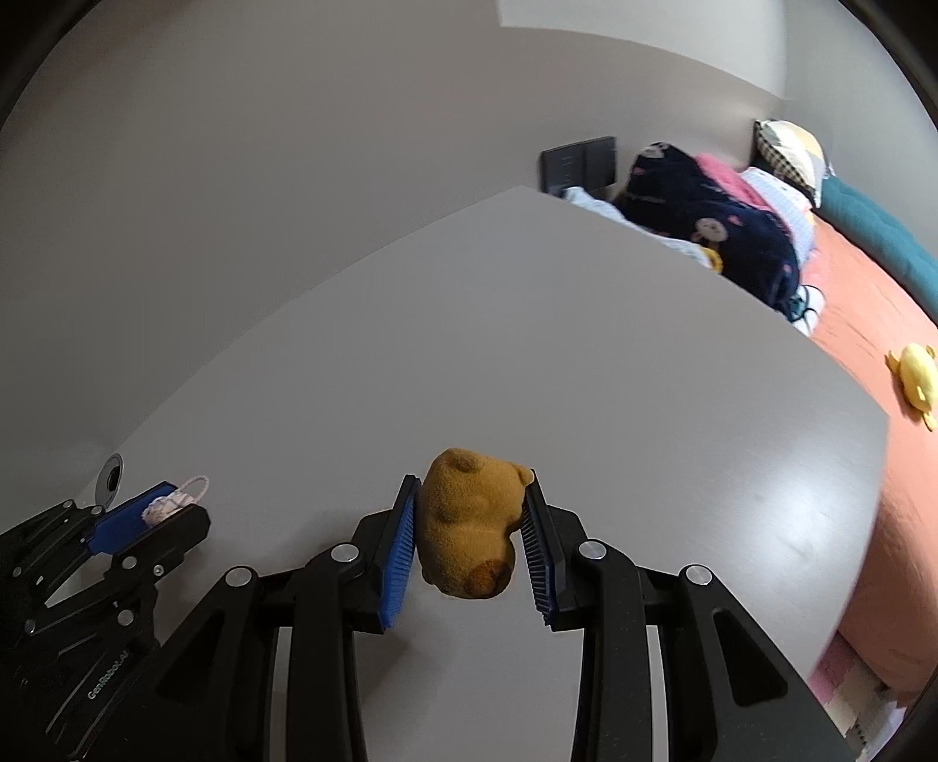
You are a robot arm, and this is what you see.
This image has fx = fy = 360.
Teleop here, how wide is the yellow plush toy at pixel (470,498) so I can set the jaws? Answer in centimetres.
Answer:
approx. 2.7 cm
